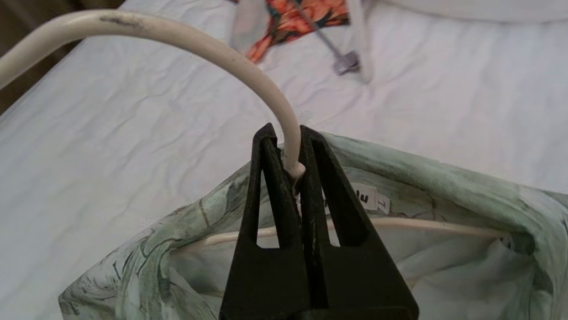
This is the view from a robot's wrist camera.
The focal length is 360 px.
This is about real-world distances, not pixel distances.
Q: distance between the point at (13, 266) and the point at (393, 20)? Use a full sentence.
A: The point at (393, 20) lies at a distance from the point at (13, 266) of about 0.837m.
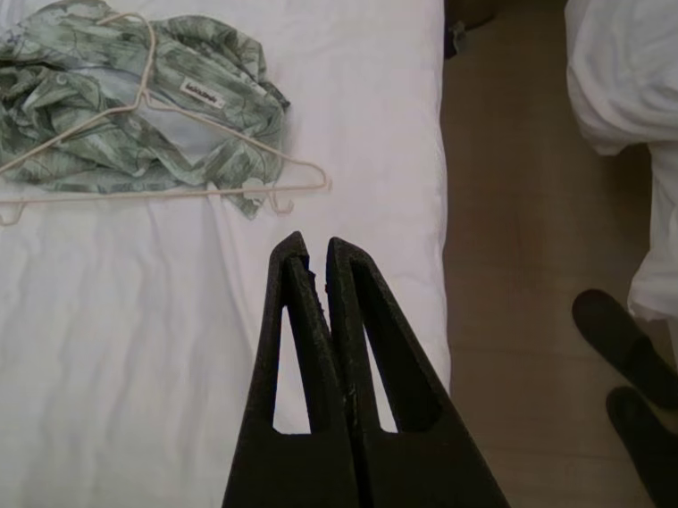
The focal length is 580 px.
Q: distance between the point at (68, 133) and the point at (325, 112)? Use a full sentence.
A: The point at (325, 112) lies at a distance from the point at (68, 133) of about 0.299m.
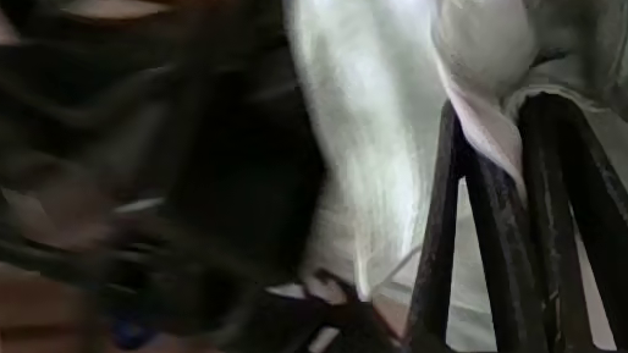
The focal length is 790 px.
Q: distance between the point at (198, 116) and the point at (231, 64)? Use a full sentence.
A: The point at (231, 64) lies at a distance from the point at (198, 116) of about 0.020m.
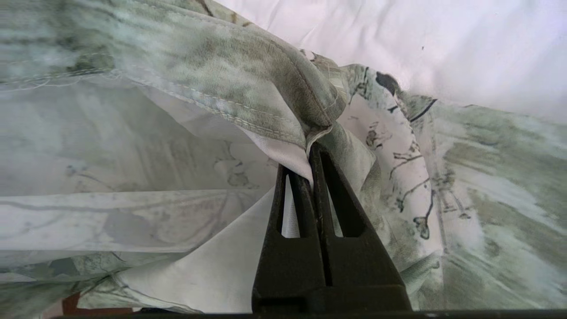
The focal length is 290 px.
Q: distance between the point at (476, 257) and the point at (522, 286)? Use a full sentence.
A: The point at (522, 286) lies at a distance from the point at (476, 257) of about 0.022m.
